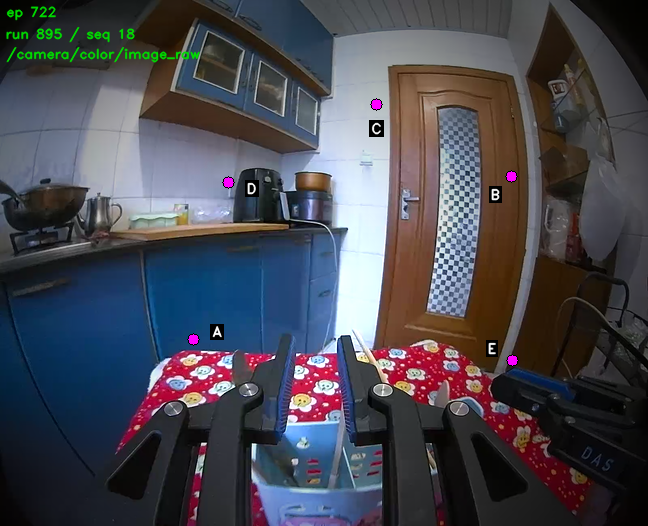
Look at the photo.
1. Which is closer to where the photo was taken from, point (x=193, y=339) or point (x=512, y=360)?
point (x=193, y=339)
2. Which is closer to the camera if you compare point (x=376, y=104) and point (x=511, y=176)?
point (x=511, y=176)
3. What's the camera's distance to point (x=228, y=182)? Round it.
about 51 in
